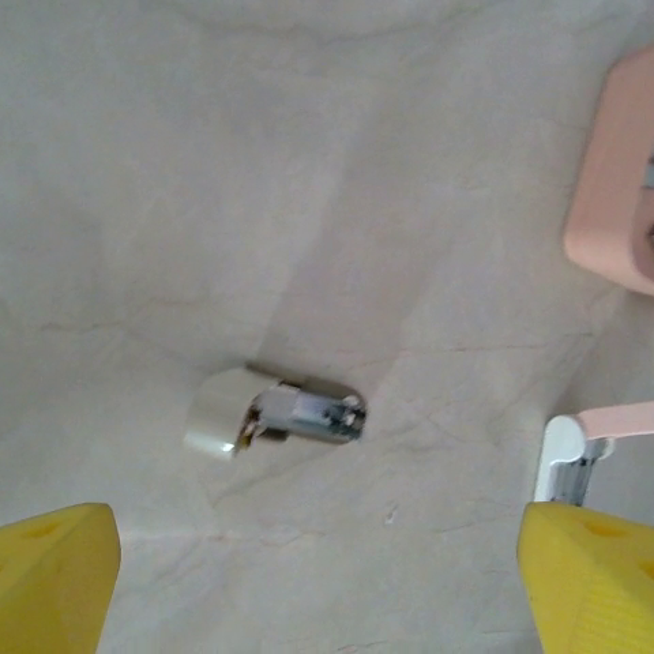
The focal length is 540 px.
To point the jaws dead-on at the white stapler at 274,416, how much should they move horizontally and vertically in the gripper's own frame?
left: 1.6 cm, down: 5.1 cm
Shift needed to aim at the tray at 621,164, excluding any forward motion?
right: 15.1 cm, up: 3.1 cm
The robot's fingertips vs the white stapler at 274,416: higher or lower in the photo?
lower
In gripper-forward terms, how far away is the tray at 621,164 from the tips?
about 20.0 cm
